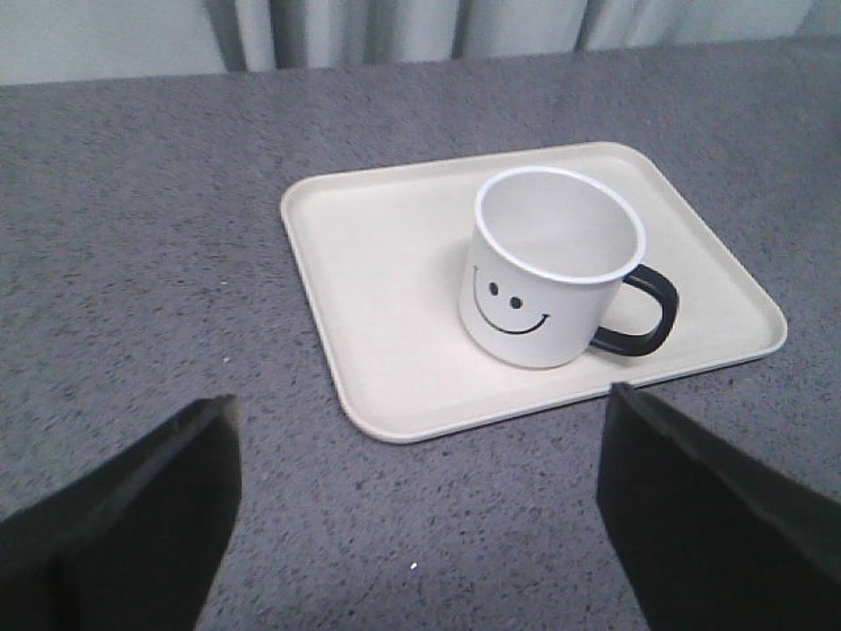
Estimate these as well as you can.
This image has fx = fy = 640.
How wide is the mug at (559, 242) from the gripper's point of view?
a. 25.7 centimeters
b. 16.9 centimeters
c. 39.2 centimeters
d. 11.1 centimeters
d
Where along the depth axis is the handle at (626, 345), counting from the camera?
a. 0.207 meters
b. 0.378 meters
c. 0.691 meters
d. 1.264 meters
b
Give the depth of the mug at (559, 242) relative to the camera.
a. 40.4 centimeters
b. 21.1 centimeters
a
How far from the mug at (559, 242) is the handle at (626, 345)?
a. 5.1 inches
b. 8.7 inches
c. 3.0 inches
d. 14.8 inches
c
